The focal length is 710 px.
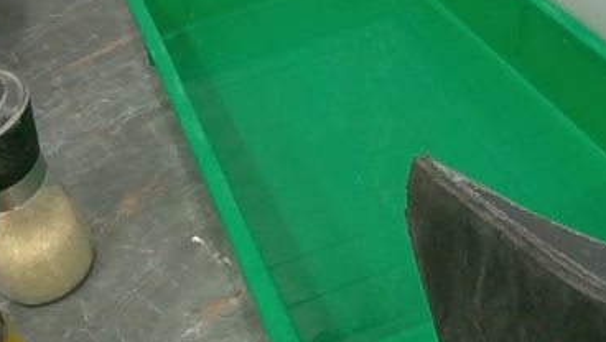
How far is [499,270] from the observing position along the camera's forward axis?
111mm

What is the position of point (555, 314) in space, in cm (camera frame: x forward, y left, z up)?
(9.4, -3.0, -1.7)

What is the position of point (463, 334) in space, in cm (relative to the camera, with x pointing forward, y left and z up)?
(12.6, -2.6, -2.7)

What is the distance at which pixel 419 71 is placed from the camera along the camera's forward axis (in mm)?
516

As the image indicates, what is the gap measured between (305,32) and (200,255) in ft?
0.720

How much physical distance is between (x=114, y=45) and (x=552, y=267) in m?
0.528

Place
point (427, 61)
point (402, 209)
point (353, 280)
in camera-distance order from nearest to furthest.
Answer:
1. point (353, 280)
2. point (402, 209)
3. point (427, 61)

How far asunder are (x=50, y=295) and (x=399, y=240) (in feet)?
0.659

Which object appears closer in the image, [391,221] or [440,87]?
[391,221]

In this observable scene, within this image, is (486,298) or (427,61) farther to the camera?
(427,61)

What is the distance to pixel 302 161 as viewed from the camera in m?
0.466

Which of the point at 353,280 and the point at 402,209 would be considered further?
the point at 402,209

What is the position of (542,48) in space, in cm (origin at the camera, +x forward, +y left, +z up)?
(47.0, -15.0, 7.9)

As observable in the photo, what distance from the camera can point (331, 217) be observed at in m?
0.434

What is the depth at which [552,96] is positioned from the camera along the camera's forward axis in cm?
47.8

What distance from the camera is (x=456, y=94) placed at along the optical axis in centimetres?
49.7

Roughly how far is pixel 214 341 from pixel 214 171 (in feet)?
0.293

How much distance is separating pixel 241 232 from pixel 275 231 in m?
0.079

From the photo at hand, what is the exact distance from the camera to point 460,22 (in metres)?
0.548

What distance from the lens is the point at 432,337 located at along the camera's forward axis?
0.313m

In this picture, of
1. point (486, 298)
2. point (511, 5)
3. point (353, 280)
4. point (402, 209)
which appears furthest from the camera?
point (511, 5)

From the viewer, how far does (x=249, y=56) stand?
1.785 ft

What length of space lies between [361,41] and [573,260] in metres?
0.462
